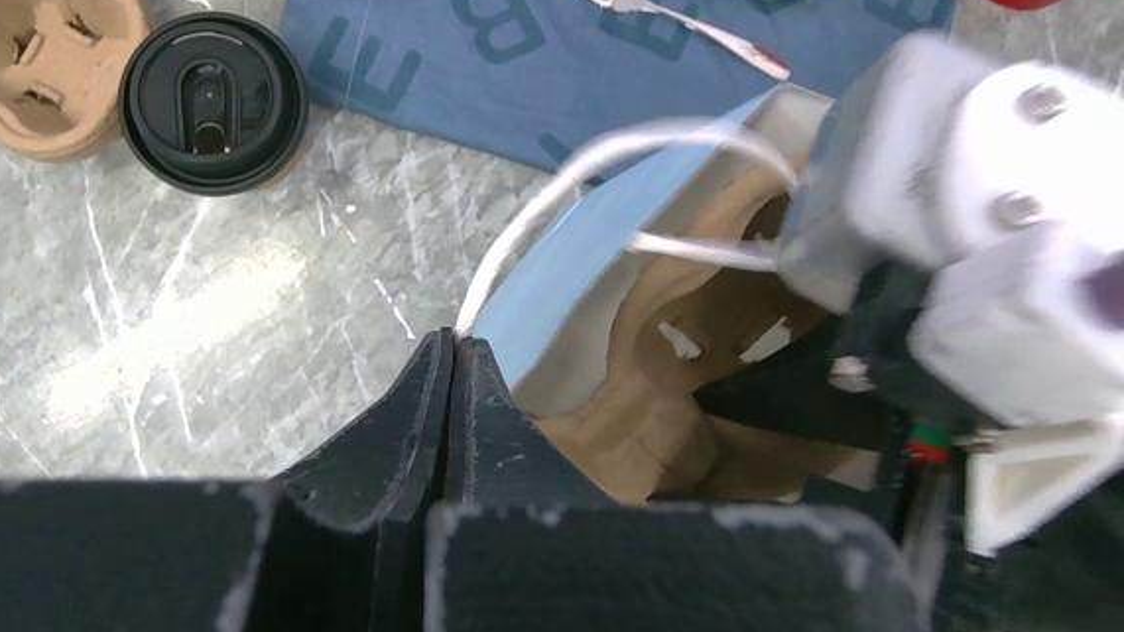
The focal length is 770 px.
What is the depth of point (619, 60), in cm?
48.4
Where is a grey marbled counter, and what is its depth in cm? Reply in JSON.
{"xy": [22, 296], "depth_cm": 44.3}
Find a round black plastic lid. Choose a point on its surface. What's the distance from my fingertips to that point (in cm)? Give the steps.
Where the fingertips would meet: pixel (460, 352), depth ≈ 14.9 cm
Round black plastic lid: pixel (215, 103), depth ≈ 36.2 cm
Forward = object depth - fingertip depth = 36.2 - 14.9 = 21.3 cm
Right of the fingertips ≈ -12.4 cm
Down from the fingertips ≈ -9.2 cm
Straight-line distance = √(forward² + right² + down²) = √(21.3² + (-12.4)² + (-9.2)²) = 26.3 cm
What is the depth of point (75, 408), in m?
0.443
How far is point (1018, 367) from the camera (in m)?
0.096
